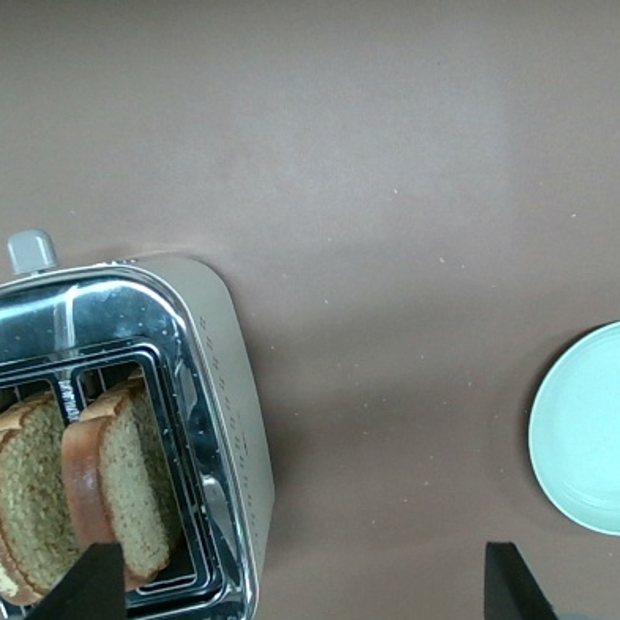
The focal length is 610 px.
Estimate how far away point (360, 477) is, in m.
0.551
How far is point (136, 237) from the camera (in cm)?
51.2
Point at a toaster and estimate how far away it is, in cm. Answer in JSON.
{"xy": [73, 332], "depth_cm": 33.6}
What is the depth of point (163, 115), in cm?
50.0
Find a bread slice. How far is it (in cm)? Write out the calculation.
Position in the image: (117, 483)
Edges: (97, 399), (141, 585)
Size in pixels = √((141 − 97)² + (585 − 399)²) = 191 px
True size ≈ 10.4 cm
Distance = focal length × true size ÷ size in pixels = 610 × 10.4 ÷ 191 = 33.2 cm
